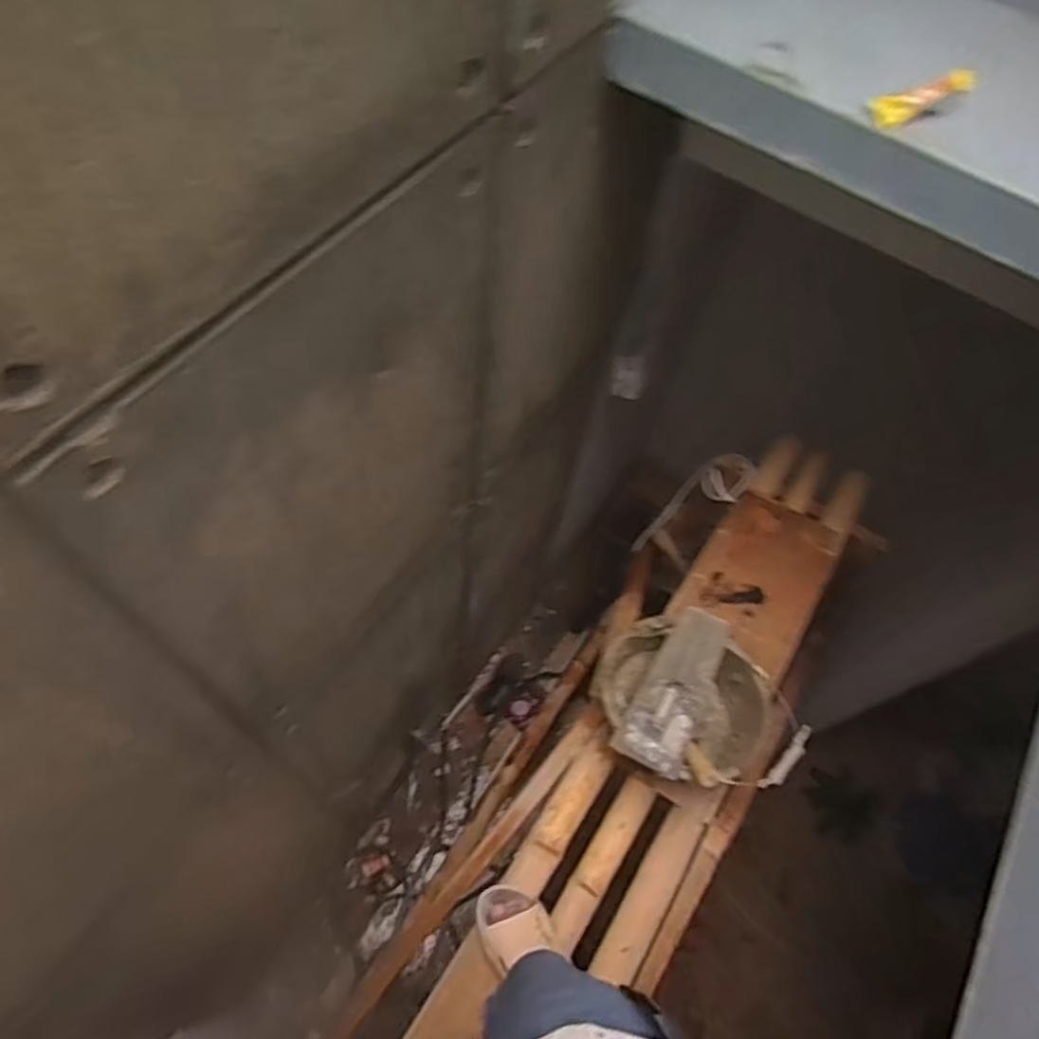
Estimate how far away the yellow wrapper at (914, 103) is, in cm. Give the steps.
Opposite edges: (869, 118), (977, 81)
True span ≈ 13.0 cm
Span in the image = √((977 − 869)² + (118 − 81)²) = 114 px
Focal length ≈ 700 px
Depth = focal length × true span ÷ span in the image = 700 × 13.0 ÷ 114 = 79.8 cm
